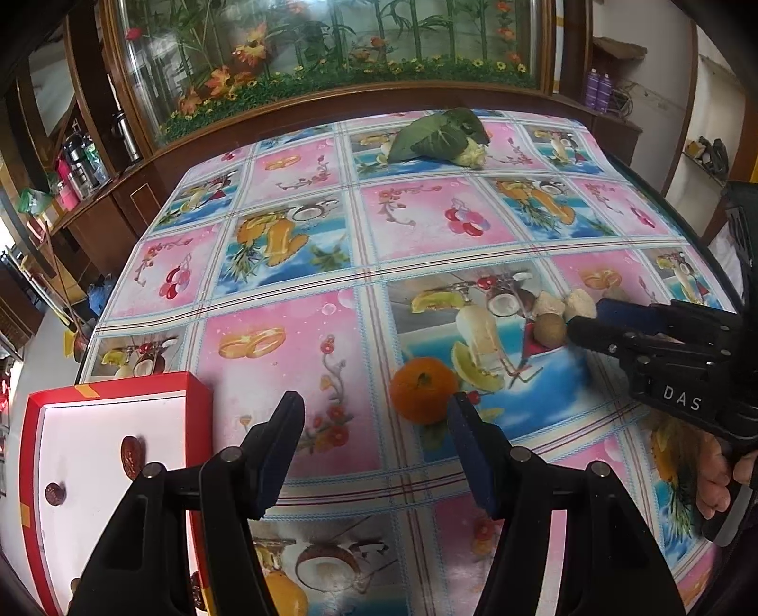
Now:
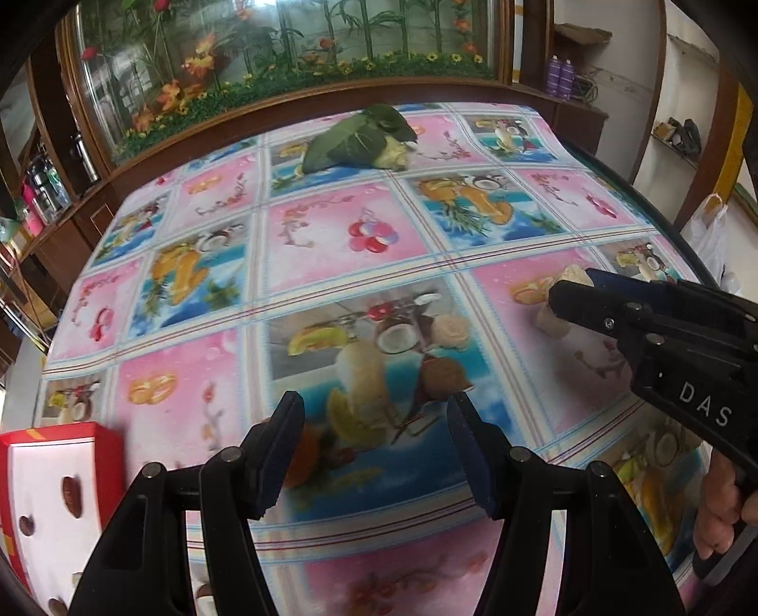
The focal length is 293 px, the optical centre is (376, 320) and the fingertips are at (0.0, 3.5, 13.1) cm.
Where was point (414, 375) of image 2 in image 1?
[520, 334]
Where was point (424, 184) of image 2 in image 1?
[500, 184]
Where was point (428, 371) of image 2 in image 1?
[538, 329]
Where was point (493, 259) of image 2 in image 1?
[566, 251]
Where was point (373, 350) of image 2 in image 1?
[486, 313]
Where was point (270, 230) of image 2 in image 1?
[367, 207]
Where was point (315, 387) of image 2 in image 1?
[439, 340]
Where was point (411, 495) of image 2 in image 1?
[526, 431]
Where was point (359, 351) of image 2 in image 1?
[475, 313]
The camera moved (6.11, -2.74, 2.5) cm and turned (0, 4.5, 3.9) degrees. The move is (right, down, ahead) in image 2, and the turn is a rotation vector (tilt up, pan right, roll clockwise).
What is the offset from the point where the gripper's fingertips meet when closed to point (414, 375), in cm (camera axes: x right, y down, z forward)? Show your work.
Same point in image 1: (520, 334)
Lens distortion: too large to triangulate
Depth ~ 16.0 cm
Right of the camera = (x - centre x) * depth / focal length = (414 - 376) * 16.0 / 293 = 2.1 cm
Down from the camera = (y - centre y) * depth / focal length = (375 - 320) * 16.0 / 293 = 3.0 cm
Offset = (right, down, depth) - fingertips = (2.1, 3.0, 16.0) - (0.0, 3.5, 13.1) = (2.1, -0.5, 2.9) cm
Would closing now pinch that exact spot? no
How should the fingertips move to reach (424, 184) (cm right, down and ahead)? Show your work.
Same point in image 1: (500, 184)
Lens distortion: too large to triangulate
Depth ~ 27.9 cm
Right of the camera ~ 5.1 cm
Down from the camera ~ -14.2 cm
Offset = (right, down, depth) - fingertips = (5.1, -14.2, 27.9) - (0.0, 3.5, 13.1) = (5.1, -17.7, 14.8) cm
Would closing now pinch that exact spot? no
